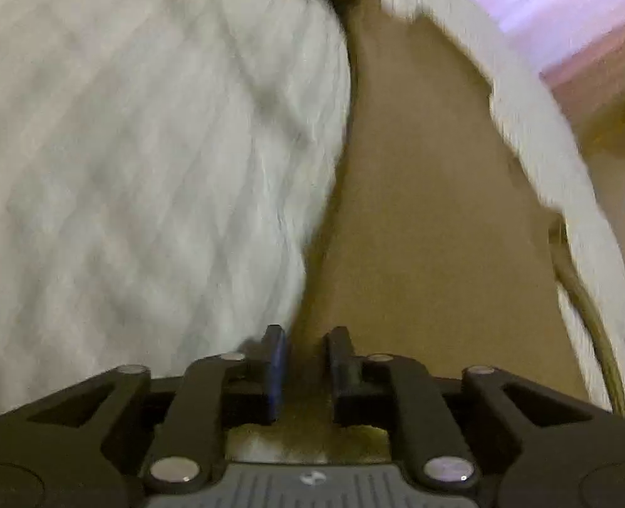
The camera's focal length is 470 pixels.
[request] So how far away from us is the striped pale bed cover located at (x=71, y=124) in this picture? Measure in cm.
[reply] Approx. 13.6 cm.
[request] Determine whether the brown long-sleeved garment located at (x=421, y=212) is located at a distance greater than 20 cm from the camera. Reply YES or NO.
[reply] YES.
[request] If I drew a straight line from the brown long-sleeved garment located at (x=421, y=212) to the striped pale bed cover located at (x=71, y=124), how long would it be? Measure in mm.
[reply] Approx. 208 mm.
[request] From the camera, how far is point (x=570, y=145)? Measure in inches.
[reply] Approx. 51.7 in.
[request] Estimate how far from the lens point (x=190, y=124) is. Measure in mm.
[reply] Approx. 177 mm.
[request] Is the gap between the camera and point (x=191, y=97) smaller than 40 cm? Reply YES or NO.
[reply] YES.
